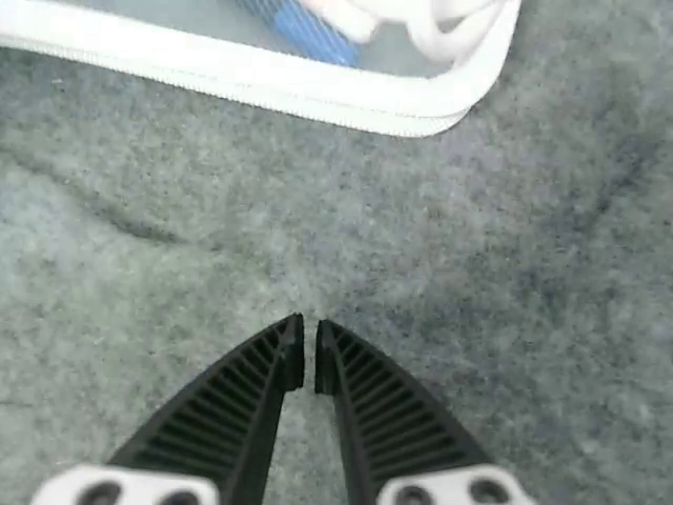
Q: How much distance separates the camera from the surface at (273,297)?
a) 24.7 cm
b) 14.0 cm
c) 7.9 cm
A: b
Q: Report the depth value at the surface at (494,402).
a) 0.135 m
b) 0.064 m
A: a
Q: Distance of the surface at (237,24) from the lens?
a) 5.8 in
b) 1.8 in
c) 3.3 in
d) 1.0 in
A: a
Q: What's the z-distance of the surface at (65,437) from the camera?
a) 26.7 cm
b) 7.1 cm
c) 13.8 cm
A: c
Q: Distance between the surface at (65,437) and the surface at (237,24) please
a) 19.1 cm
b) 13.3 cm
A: b
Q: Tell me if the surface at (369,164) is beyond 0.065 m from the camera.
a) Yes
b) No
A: a
